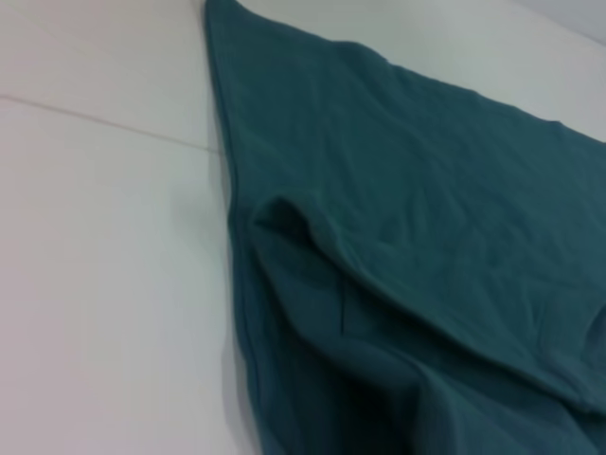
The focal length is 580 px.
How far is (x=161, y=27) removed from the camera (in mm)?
382

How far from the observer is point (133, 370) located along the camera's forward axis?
0.676 ft

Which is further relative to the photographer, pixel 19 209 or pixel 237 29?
pixel 237 29

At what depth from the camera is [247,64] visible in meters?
0.392

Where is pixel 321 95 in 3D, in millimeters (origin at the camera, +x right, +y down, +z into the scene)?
(18, -97, 412)

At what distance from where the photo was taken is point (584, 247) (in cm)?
42.5

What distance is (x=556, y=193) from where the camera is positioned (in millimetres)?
471

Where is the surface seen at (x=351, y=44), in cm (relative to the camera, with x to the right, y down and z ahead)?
(4.7, -15.9, 49.3)

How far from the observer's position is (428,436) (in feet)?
0.766

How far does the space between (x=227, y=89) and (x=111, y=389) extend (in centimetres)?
21.7

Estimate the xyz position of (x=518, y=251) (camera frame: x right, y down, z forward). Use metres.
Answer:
(0.145, 0.013, 0.380)

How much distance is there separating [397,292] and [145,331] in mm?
131

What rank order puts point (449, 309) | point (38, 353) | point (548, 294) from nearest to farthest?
point (38, 353)
point (449, 309)
point (548, 294)

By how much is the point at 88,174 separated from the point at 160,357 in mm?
97

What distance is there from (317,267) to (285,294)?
29mm

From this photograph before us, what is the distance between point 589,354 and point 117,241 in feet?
0.878

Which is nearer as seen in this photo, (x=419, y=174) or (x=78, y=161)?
(x=78, y=161)

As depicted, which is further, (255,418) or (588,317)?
(588,317)

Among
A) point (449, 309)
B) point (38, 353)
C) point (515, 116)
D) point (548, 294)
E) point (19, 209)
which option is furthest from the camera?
point (515, 116)

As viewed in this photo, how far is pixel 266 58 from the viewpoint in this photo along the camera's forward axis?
413 millimetres

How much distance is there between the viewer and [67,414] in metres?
0.186

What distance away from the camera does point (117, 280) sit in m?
0.229

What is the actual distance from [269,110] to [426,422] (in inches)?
8.43
